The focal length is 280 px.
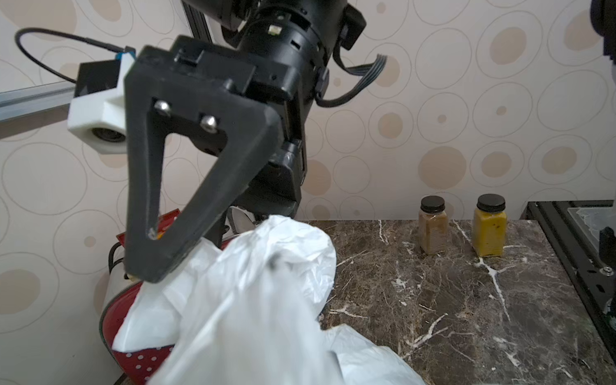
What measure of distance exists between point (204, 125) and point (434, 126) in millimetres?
627

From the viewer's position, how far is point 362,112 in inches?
26.65

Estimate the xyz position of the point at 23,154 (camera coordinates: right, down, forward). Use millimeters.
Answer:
(-415, -51, 415)

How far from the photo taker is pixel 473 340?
1.265 ft

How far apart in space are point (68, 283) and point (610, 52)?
741mm

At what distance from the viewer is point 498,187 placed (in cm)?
63.9

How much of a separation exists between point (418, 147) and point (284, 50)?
58.5cm

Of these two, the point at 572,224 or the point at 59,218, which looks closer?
the point at 59,218

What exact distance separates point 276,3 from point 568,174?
71.0cm

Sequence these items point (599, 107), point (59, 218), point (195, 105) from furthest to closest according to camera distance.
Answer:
point (599, 107) → point (59, 218) → point (195, 105)

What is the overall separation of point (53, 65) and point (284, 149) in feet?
1.711

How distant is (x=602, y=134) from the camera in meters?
0.534

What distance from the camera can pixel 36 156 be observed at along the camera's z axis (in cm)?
43.0

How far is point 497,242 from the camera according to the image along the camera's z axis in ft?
1.640

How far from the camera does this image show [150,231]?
0.374ft

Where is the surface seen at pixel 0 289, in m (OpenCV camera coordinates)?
(-0.424, 0.126, 0.382)

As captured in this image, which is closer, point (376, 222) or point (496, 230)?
point (496, 230)

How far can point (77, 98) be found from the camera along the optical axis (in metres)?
0.162

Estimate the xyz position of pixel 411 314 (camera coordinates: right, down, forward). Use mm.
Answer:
(174, 192, 448)

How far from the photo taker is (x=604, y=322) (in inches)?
14.28

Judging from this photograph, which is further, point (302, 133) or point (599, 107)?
point (599, 107)

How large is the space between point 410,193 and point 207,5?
25.57 inches

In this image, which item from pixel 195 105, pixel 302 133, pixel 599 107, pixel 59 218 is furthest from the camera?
pixel 599 107
